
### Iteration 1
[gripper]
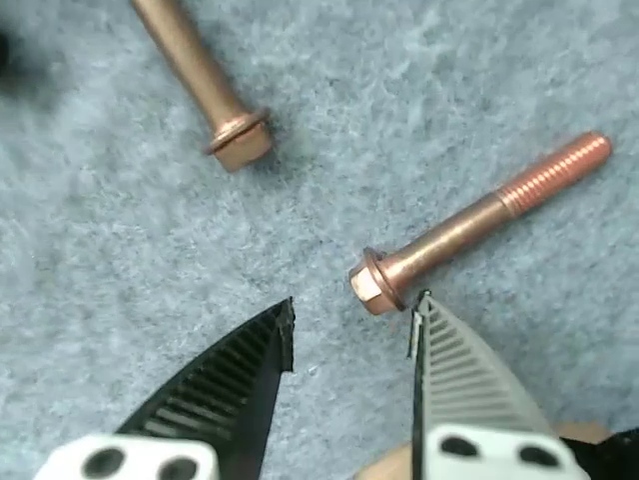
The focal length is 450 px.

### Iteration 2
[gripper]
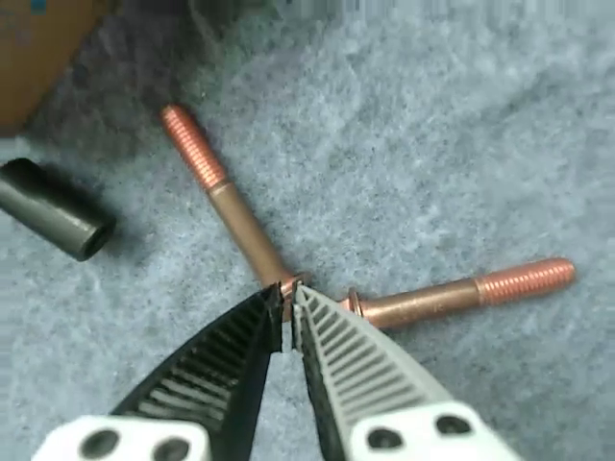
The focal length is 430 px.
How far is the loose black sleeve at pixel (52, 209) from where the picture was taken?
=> 13.2 cm
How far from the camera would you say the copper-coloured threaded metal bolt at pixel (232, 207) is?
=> 13.3 cm
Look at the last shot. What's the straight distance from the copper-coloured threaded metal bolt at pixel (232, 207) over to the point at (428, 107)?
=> 6.6 cm
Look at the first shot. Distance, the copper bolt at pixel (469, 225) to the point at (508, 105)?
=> 3.2 cm
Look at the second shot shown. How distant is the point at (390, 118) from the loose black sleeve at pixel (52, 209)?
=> 10.6 cm
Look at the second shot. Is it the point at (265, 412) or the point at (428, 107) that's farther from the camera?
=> The point at (265, 412)
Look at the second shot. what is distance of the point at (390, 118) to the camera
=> 13.0 cm
